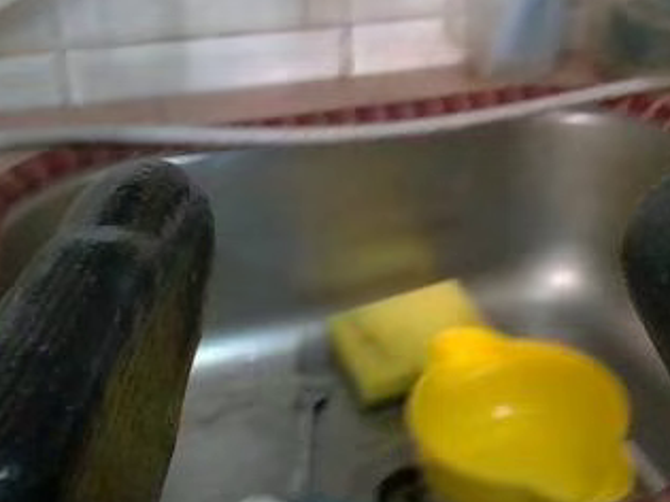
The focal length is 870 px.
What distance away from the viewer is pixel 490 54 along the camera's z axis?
0.568 m

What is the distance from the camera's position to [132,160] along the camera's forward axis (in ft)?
1.634

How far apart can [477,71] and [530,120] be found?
5.8cm

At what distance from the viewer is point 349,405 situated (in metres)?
0.543

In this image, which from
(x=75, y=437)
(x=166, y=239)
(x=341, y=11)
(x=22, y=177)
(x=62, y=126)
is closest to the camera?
(x=75, y=437)

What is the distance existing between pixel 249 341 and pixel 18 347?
500 mm

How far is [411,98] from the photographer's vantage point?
1.850ft

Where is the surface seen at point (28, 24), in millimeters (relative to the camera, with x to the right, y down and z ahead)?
(-191, -142, 527)

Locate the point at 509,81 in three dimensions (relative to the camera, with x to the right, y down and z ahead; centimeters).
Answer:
(12.0, -11.6, 57.4)

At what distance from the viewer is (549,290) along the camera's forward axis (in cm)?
59.8

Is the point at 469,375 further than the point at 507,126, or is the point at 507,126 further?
the point at 507,126

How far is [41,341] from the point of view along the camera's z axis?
6.7 centimetres

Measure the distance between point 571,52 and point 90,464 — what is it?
0.574 meters

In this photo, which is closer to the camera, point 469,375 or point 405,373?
point 469,375

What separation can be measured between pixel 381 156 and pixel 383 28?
0.114 metres

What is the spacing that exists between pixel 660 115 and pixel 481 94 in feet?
0.376

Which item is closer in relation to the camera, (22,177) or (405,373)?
(22,177)

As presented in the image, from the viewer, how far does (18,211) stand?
0.449m

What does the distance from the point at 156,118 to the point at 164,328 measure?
473 mm

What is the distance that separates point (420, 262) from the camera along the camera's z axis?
0.580 metres

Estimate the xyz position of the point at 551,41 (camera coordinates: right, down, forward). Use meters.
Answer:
(0.149, -0.144, 0.570)

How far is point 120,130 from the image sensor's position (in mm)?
497

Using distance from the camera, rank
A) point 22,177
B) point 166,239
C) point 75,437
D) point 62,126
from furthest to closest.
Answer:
point 62,126, point 22,177, point 166,239, point 75,437
